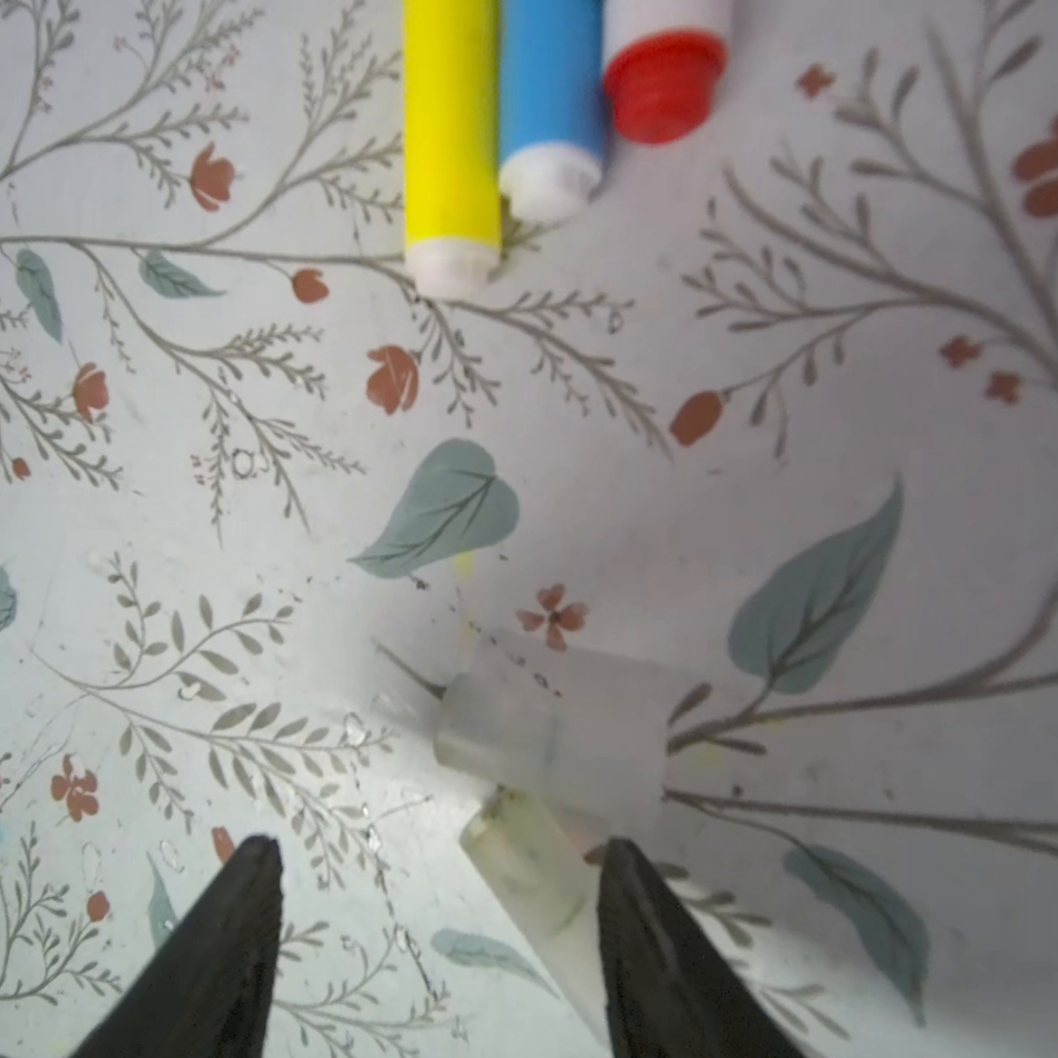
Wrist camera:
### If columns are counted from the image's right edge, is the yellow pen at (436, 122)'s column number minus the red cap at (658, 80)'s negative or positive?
positive

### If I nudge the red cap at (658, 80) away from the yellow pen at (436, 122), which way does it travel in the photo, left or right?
right

